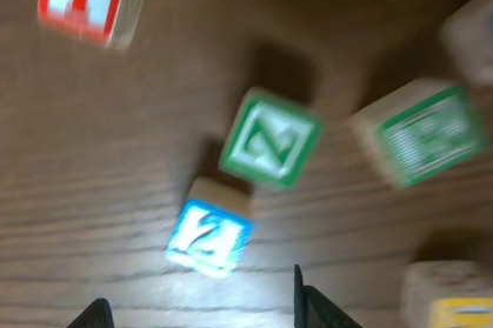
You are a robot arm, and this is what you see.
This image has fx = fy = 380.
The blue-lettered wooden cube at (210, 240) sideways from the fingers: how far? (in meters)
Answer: 0.006 m to the right.
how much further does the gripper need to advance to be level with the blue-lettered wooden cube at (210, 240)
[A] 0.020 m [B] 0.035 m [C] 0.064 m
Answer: C
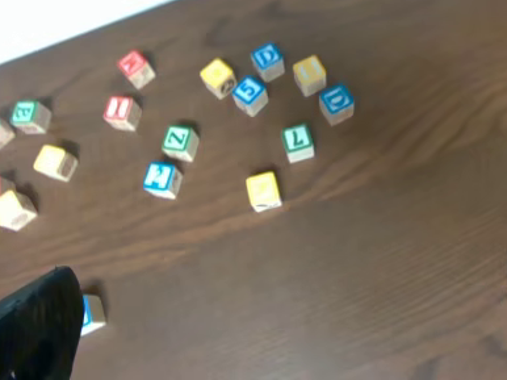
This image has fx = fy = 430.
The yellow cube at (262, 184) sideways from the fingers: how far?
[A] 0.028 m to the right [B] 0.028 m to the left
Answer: B
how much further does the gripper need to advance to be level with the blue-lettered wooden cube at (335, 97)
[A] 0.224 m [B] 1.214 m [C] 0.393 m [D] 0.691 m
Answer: C
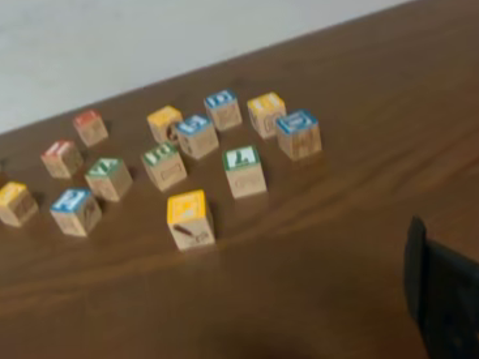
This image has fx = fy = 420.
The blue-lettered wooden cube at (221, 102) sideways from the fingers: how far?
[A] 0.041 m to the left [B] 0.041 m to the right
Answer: B
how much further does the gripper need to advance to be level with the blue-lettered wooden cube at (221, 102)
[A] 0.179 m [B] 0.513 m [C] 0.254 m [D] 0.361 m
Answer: D
